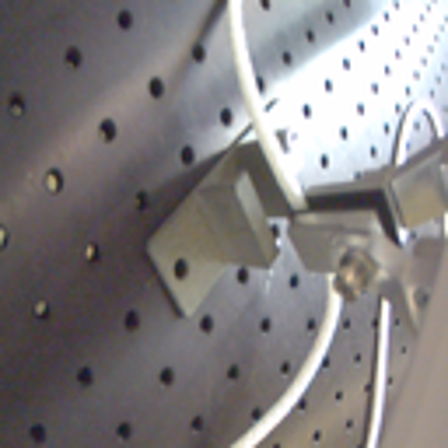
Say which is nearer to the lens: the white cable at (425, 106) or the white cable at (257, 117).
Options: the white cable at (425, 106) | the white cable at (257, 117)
the white cable at (257, 117)
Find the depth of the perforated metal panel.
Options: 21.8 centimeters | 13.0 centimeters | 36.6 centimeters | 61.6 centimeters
13.0 centimeters
